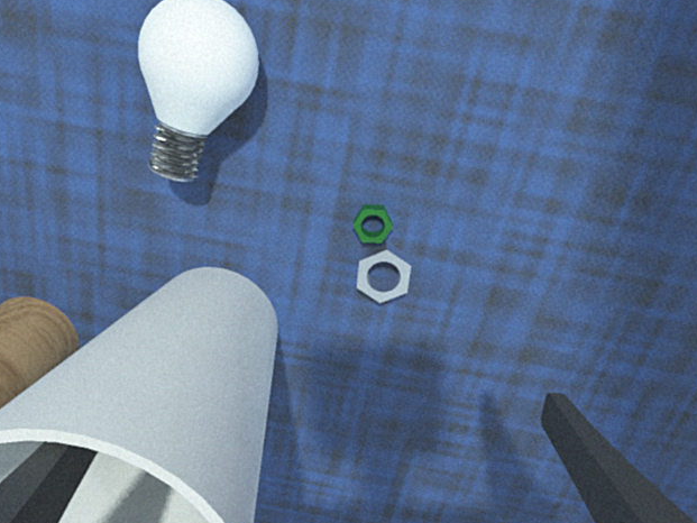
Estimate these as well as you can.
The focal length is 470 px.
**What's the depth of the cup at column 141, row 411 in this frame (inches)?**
4.0 inches

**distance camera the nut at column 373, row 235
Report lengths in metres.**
0.179 metres

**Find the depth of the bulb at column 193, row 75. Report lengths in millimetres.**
130 millimetres

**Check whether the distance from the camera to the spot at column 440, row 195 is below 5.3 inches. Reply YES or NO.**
NO

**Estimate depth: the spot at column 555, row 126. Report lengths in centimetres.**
16.6 centimetres

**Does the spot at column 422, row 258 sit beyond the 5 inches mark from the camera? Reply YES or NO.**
YES

